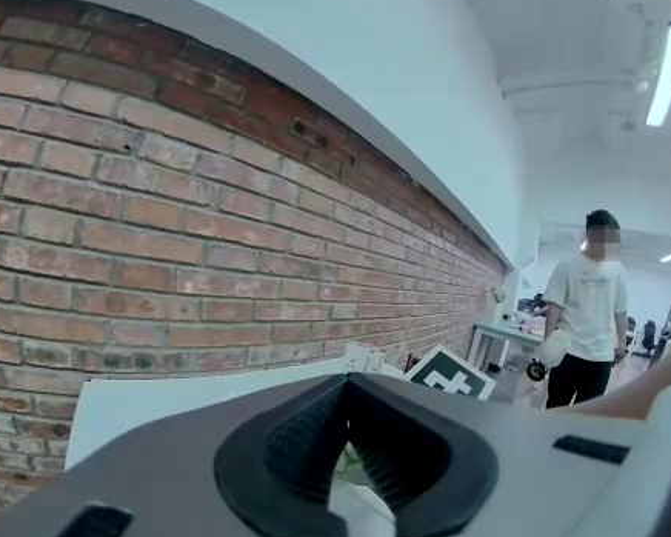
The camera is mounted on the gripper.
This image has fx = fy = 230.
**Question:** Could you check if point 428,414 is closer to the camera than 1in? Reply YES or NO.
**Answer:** NO

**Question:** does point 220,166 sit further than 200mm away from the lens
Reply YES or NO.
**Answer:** YES

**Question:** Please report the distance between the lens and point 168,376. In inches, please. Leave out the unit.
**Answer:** 16.2

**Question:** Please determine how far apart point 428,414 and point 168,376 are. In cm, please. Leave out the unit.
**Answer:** 54.6

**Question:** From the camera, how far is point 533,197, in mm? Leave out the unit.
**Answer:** 2705

